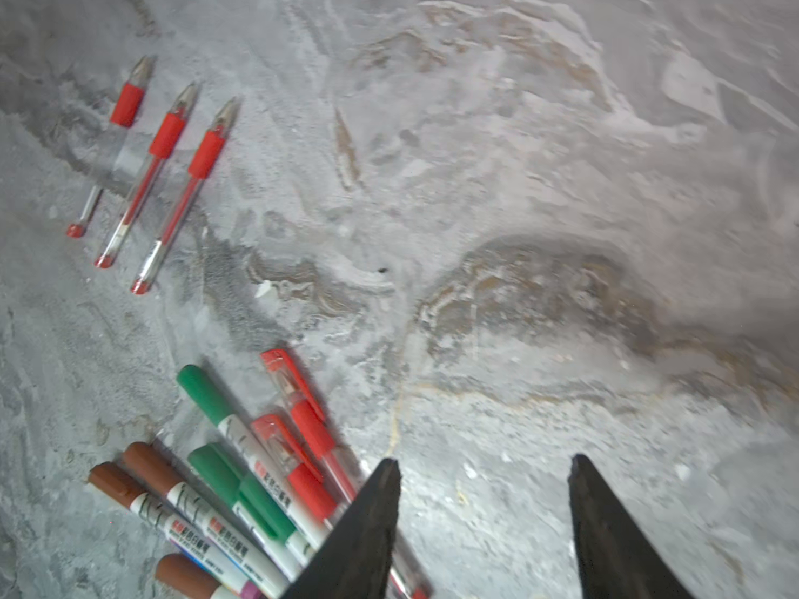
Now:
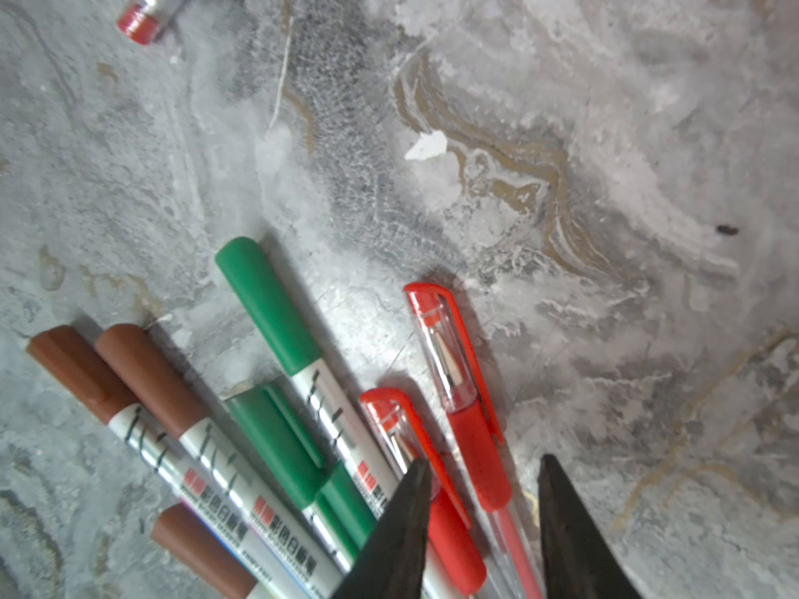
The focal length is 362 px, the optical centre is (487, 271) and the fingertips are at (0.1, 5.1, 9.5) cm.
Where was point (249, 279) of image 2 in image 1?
[194, 385]
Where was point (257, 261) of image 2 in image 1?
[198, 374]
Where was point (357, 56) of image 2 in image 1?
[229, 264]
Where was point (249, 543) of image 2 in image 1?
[209, 552]
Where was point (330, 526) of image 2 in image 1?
[247, 511]
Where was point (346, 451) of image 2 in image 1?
[248, 459]
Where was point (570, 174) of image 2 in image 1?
[319, 275]
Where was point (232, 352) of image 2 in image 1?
[194, 435]
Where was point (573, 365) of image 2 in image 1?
[346, 362]
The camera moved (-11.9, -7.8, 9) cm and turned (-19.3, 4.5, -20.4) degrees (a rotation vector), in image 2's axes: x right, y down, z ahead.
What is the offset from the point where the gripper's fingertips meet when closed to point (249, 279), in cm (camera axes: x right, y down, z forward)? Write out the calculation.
Same point in image 1: (194, 385)
Lens distortion: small, but non-square pixels can throw off triangulation
Estimated depth ≈ 11.0 cm
Right of the camera = (x − centre x) × depth ÷ focal length = (249 − 487) × 11.0 ÷ 362 = -7.2 cm
Down from the camera = (y − centre y) × depth ÷ focal length = (279 − 271) × 11.0 ÷ 362 = 0.2 cm
From the fingertips = (right, down, depth) − fingertips = (-7.2, 0.2, 11.0) − (0.1, 5.1, 9.5) = (-7.3, -4.9, 1.5) cm
Between the fingers? no
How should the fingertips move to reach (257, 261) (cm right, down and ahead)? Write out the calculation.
Same point in image 1: (198, 374)
Lens distortion: small, but non-square pixels can throw off triangulation
Estimated depth ≈ 11.3 cm
Right of the camera = (x − centre x) × depth ÷ focal length = (257 − 487) × 11.3 ÷ 362 = -7.2 cm
Down from the camera = (y − centre y) × depth ÷ focal length = (261 − 271) × 11.3 ÷ 362 = -0.3 cm
From the fingertips = (right, down, depth) − fingertips = (-7.2, -0.3, 11.3) − (0.1, 5.1, 9.5) = (-7.3, -5.4, 1.8) cm
Between the fingers? no
